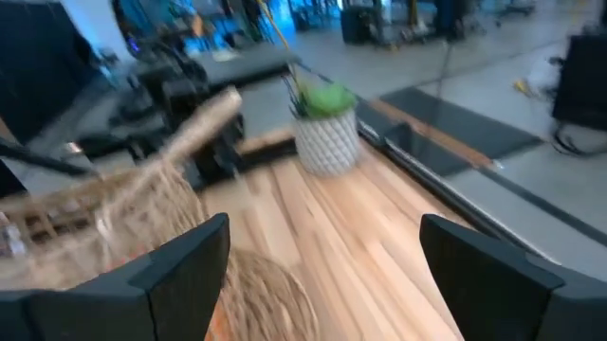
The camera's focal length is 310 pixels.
Along the viewing direction, how far away is point <538, 317>?
=> It's about 6.2 cm away.
depth from camera for point <55, 93>
=> 374.3 cm, roughly.
depth from camera for point <500, 93>
=> I'd estimate 257.1 cm.
